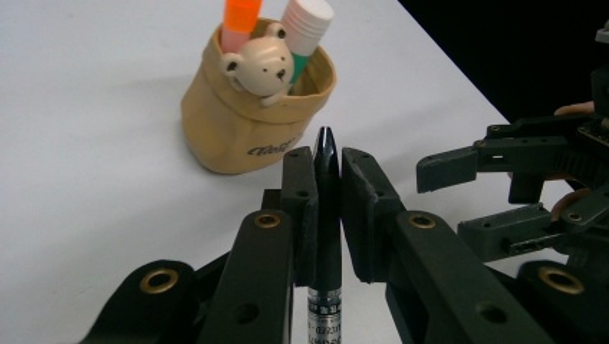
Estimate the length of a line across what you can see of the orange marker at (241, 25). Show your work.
Real size ≈ 1.5 cm
Opposite edges: (222, 23), (254, 27)
Size in the image = √((254 - 222)² + (27 - 23)²) = 32 px
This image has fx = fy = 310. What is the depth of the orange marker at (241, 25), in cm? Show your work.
Depth = focal length · real size / size in the image = 310 · 1.5 / 32 = 14.5 cm
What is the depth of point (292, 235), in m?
0.068
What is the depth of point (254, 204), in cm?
21.2
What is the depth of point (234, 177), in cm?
21.6
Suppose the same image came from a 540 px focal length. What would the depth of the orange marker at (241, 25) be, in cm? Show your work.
Depth = focal length · real size / size in the image = 540 · 1.5 / 32 = 25.3 cm
